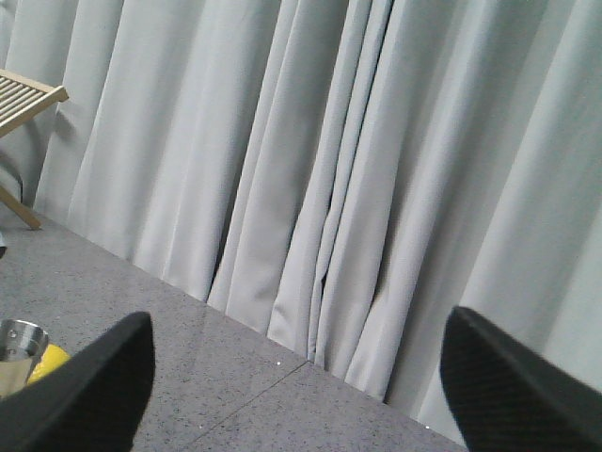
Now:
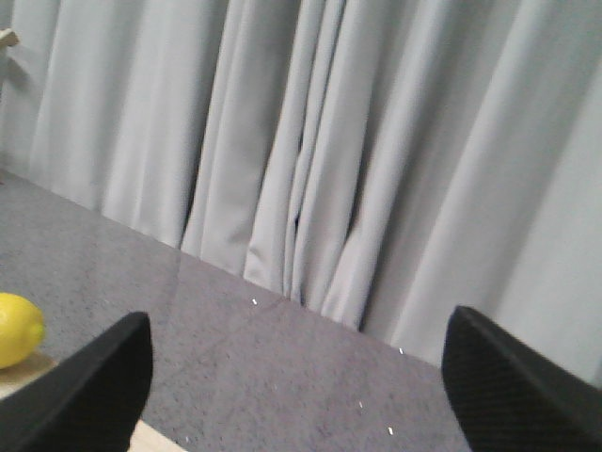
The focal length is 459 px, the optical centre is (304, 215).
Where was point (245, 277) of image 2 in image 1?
[270, 336]
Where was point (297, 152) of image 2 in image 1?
[326, 212]
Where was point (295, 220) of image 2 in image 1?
[322, 280]
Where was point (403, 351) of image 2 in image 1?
[429, 428]
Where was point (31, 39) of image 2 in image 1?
[80, 95]
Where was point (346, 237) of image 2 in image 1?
[372, 300]
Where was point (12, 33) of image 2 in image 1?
[63, 89]
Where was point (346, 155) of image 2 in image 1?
[375, 218]
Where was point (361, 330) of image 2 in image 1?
[386, 402]
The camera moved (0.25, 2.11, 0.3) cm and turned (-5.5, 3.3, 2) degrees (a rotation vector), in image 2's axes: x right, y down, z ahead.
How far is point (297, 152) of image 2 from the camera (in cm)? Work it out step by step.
Same point in image 1: (326, 212)
Lens distortion: small
Without the rotation = (326, 212) rotated by (5.5, -3.3, -2) degrees = (299, 167)
Parallax in y = 167 - 152 = 15 px
Pixels from centre = 167 - 215 = -48 px
Depth = (focal length × move down - pixels from centre × move ahead) / parallax = (459 × 2.11 - (-48) × 0.3) / 15 = (968.49 - (-14.4)) / 15 = 982.89 / 15 = 65.5 cm
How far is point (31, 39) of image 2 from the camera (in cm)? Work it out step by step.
Same point in image 1: (80, 95)
Lens distortion: small
Without the rotation = (80, 95) rotated by (5.5, -3.3, -2) degrees = (34, 51)
Parallax in y = 51 - 39 = 12 px
Pixels from centre = 51 - 215 = -164 px
Depth = (focal length × move down - pixels from centre × move ahead) / parallax = (459 × 2.11 - (-164) × 0.3) / 12 = (968.49 - (-49.2)) / 12 = 1017.69 / 12 = 84.8 cm
